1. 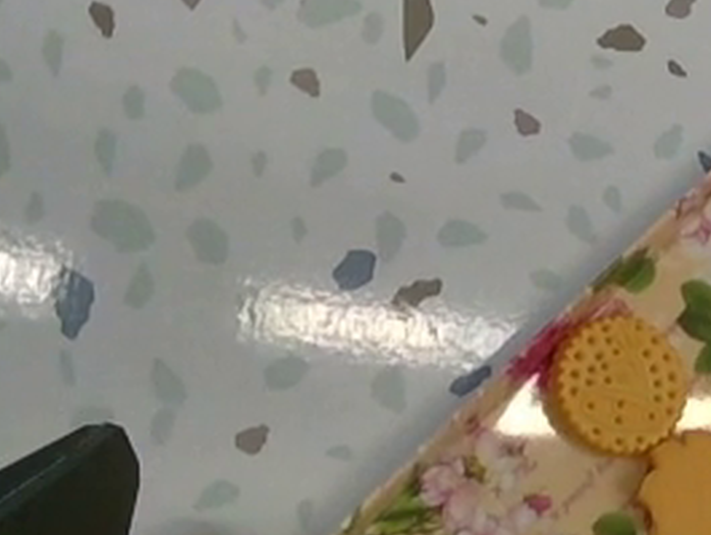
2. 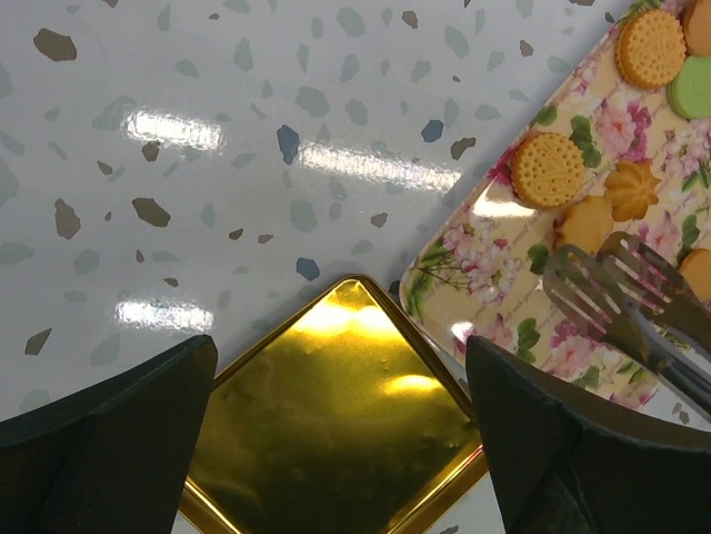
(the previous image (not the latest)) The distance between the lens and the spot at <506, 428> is 35 cm.
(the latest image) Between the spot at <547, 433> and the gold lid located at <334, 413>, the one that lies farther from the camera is the gold lid located at <334, 413>.
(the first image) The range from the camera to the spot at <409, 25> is 37 cm.
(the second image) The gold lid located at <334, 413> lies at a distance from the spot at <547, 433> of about 21 cm.
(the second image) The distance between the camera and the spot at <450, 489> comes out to 30 cm.
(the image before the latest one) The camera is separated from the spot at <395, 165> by 36 cm.
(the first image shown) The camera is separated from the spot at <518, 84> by 37 cm.
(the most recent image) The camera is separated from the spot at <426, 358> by 28 cm.
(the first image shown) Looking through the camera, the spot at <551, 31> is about 38 cm away.
